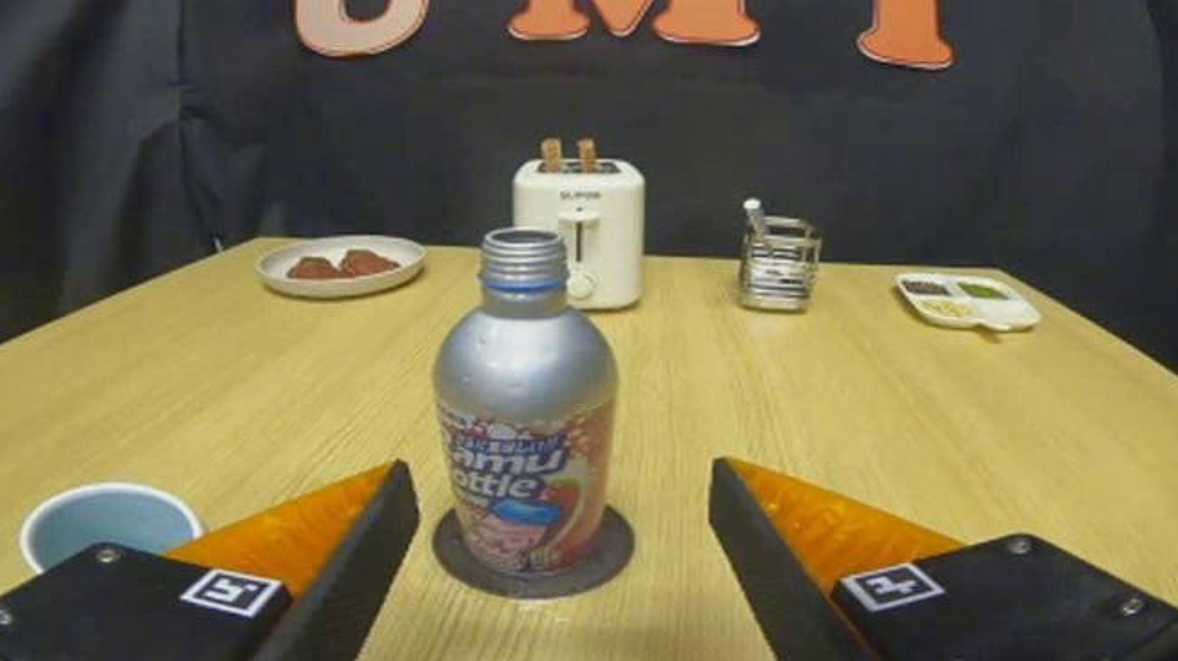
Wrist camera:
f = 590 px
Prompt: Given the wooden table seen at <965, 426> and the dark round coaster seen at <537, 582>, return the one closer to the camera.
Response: The dark round coaster

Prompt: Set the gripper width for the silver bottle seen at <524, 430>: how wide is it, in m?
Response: 0.063 m

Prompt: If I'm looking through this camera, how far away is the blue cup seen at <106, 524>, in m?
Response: 0.161 m

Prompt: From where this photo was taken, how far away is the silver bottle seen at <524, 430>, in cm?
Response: 19.3 cm

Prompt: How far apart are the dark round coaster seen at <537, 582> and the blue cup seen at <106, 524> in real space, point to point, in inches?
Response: 7.5 in

